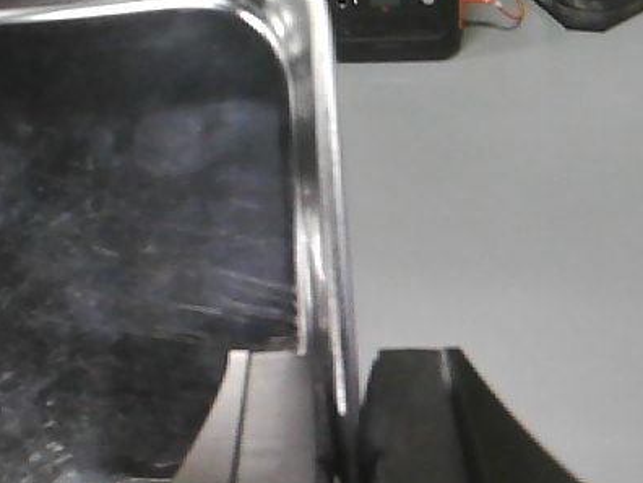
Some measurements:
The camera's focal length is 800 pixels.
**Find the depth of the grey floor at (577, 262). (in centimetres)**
143 centimetres

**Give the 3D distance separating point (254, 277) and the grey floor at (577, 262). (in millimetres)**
1305 millimetres

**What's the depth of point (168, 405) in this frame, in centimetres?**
22 centimetres

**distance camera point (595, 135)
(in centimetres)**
157 centimetres

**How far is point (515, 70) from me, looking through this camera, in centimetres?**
170 centimetres

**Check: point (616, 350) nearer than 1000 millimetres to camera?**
No

